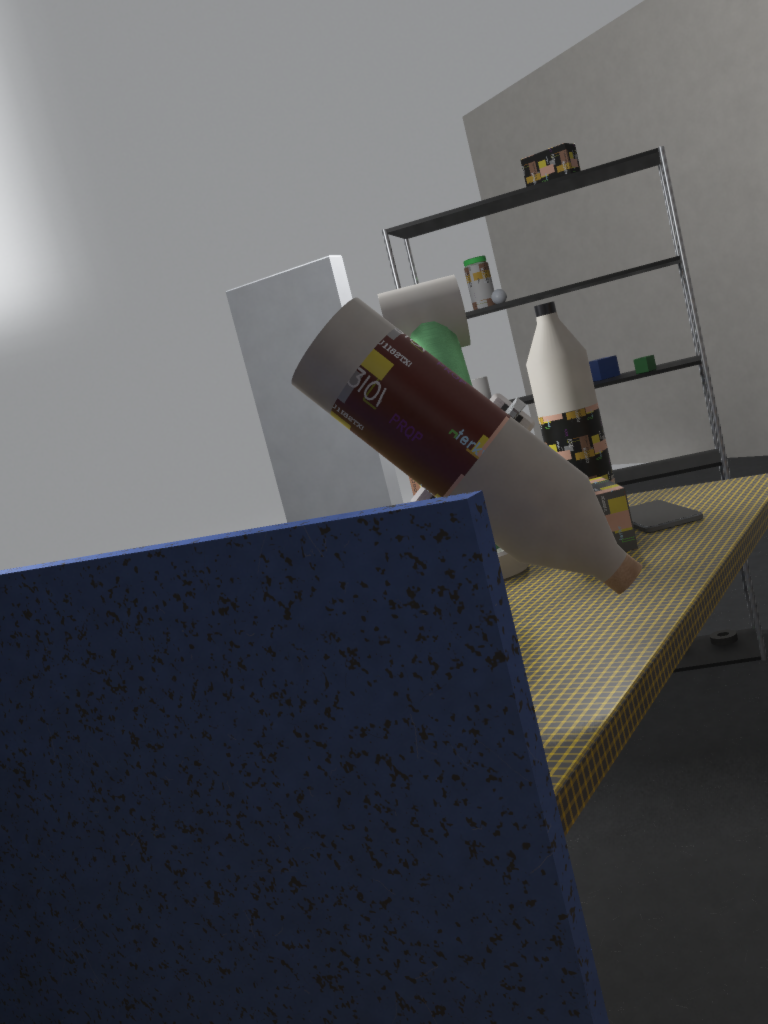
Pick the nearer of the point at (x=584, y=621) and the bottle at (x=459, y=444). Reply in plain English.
Pretty sure it's the bottle at (x=459, y=444).
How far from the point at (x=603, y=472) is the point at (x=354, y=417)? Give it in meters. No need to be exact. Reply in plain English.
Best guess: 0.7 meters.
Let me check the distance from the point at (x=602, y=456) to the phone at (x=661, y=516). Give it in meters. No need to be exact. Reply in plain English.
It's about 0.2 meters.
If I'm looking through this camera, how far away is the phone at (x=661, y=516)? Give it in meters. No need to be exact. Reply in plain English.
I'd say 1.2 meters.
